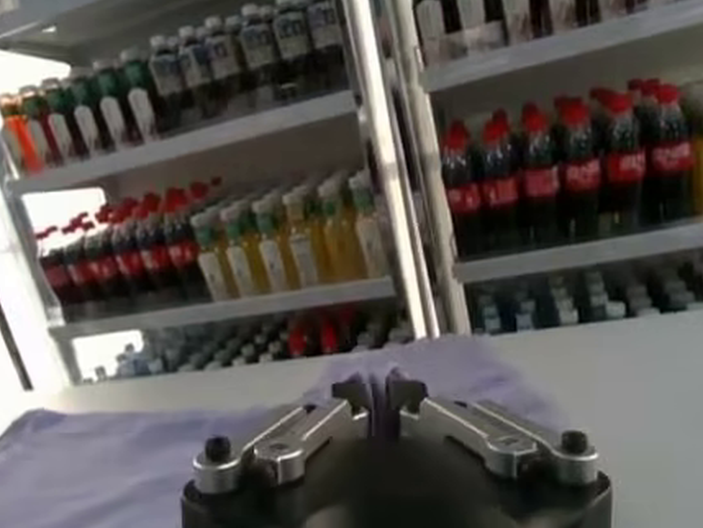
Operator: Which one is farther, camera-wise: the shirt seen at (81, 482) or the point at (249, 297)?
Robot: point at (249, 297)
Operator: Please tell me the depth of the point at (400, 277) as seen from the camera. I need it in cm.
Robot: 95
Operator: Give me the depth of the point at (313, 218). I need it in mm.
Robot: 1114
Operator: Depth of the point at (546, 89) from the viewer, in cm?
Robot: 120
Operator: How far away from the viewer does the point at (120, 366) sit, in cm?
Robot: 143
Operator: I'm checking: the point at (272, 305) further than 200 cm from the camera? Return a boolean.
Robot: False
